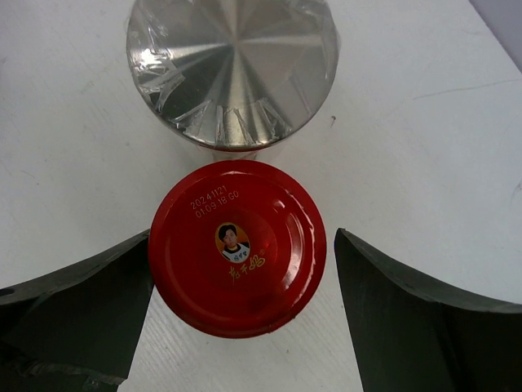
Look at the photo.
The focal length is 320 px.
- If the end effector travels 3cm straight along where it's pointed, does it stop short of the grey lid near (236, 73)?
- no
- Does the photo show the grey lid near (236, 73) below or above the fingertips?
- above
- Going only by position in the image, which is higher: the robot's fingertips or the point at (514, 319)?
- the robot's fingertips
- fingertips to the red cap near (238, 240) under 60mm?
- yes
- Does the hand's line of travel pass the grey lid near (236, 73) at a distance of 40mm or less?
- no
